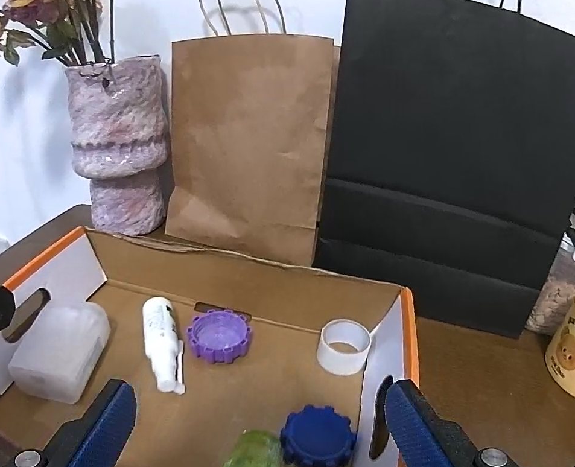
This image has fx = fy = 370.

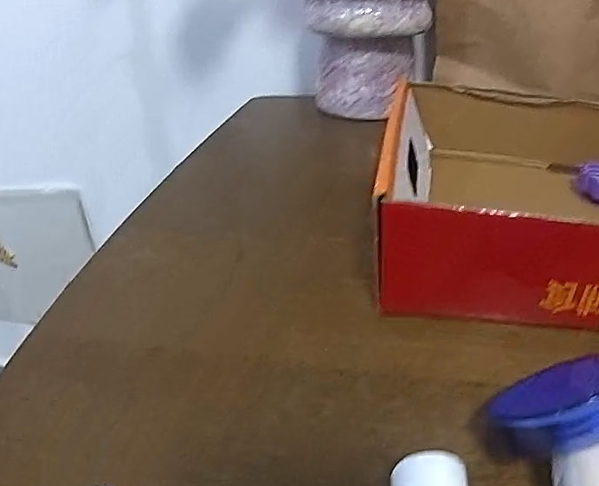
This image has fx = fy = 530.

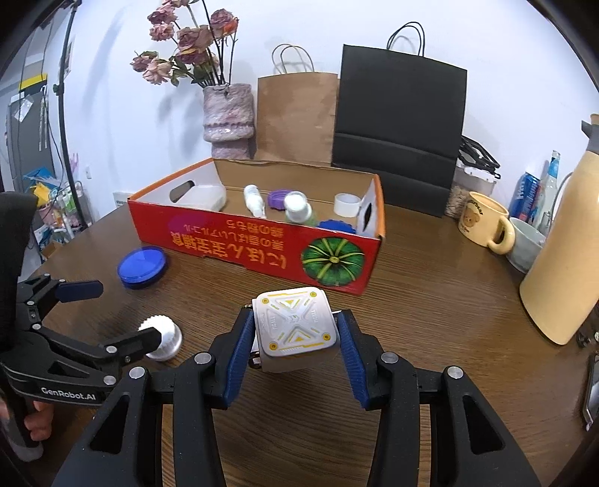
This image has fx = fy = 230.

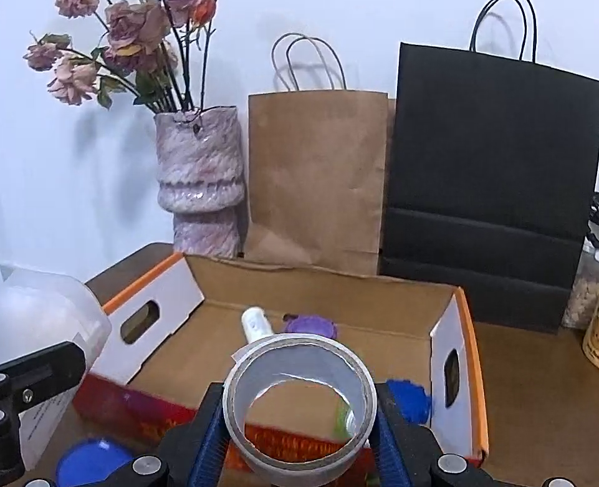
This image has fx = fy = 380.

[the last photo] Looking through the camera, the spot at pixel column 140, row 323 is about 14.4 inches away.
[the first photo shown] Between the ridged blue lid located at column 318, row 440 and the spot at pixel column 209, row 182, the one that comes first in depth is the ridged blue lid located at column 318, row 440.
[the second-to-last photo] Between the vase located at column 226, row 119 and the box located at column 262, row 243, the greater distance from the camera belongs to the vase.
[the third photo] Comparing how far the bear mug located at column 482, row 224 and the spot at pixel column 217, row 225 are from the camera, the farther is the bear mug located at column 482, row 224.
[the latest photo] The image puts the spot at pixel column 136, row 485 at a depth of 2.3 inches.
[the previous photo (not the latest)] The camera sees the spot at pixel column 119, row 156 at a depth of 30.8 inches.
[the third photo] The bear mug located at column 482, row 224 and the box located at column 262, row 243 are 15.0 inches apart.
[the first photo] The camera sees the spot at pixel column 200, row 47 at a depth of 15.6 inches.
